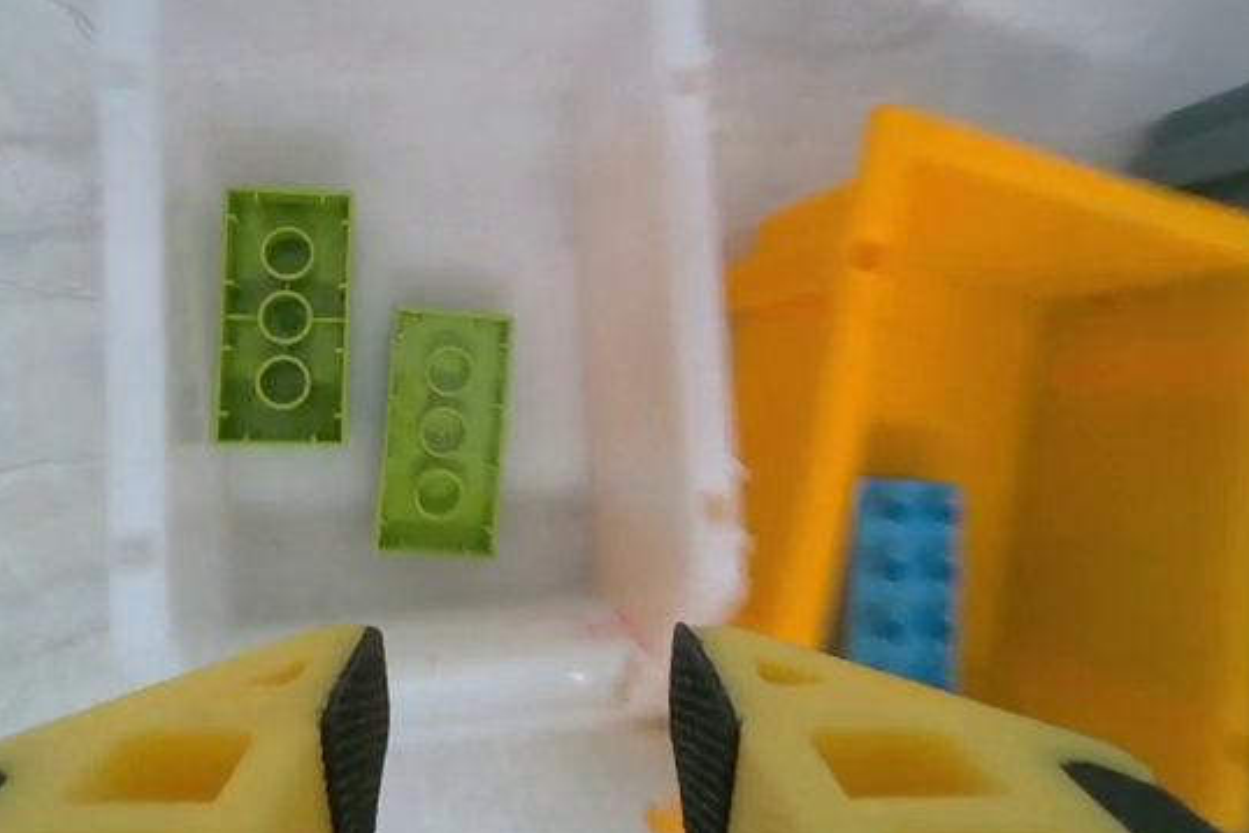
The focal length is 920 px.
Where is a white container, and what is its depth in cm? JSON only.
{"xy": [493, 77], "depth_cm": 25.4}
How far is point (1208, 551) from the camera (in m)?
0.217
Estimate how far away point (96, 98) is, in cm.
24.3
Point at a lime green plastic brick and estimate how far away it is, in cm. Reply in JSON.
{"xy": [286, 244], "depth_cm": 22.9}
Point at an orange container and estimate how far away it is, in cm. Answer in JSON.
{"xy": [1038, 332], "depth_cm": 28.4}
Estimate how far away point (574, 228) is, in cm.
26.2
